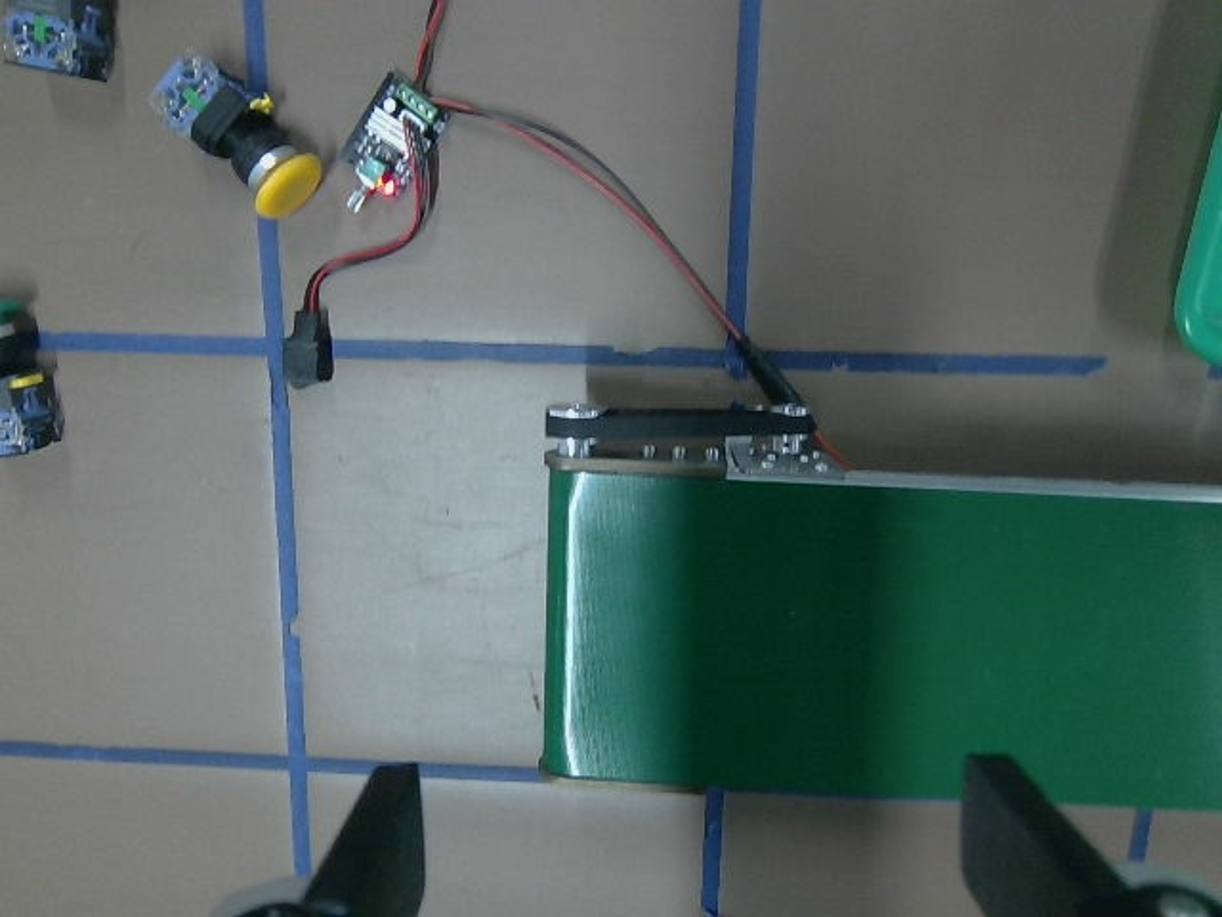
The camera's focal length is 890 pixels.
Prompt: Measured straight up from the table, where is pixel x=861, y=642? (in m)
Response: approximately 0.075m

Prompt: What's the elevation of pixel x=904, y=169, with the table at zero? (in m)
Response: approximately 0.000m

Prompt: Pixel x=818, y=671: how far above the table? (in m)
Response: approximately 0.075m

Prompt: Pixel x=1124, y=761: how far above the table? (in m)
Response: approximately 0.074m

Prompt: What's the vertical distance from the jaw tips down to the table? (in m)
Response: approximately 0.311m

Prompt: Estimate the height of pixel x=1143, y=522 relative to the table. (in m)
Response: approximately 0.072m

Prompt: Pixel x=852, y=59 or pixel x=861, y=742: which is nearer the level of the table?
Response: pixel x=852, y=59

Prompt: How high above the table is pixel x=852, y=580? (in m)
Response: approximately 0.075m

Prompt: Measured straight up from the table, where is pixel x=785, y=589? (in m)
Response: approximately 0.075m

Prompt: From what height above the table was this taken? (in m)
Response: approximately 0.456m

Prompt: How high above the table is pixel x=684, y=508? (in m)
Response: approximately 0.075m

